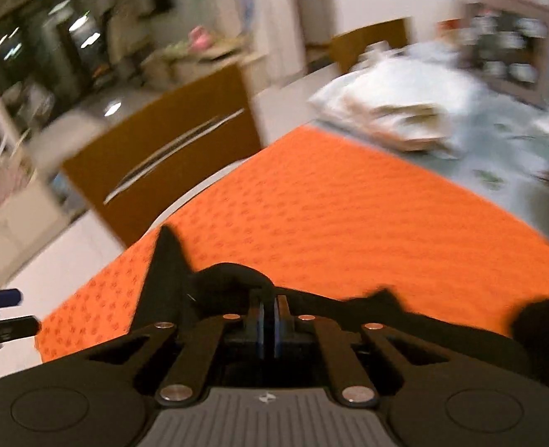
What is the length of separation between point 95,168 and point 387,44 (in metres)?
0.840

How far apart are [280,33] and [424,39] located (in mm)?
1985

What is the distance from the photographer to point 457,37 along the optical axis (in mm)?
613

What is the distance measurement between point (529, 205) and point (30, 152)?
10.143 ft

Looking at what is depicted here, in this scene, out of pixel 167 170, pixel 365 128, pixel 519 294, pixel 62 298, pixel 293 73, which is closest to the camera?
pixel 519 294

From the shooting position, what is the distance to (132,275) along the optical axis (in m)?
0.396

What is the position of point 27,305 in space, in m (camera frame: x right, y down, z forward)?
(-1.526, 0.501, 1.411)

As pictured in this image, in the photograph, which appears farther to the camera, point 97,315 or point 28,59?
point 28,59

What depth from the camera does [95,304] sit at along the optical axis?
0.371m

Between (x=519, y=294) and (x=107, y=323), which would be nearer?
(x=519, y=294)

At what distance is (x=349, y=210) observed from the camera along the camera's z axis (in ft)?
1.359

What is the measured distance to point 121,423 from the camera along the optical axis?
0.043 meters

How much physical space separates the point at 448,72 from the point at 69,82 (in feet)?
16.843

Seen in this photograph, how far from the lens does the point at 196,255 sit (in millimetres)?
406

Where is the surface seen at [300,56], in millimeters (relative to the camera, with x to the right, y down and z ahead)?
(259, -1661, 2756)

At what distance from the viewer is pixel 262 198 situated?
461 mm

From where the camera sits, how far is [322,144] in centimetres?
53.1

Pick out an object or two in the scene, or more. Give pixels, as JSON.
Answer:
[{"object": "black garment", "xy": [230, 281]}]
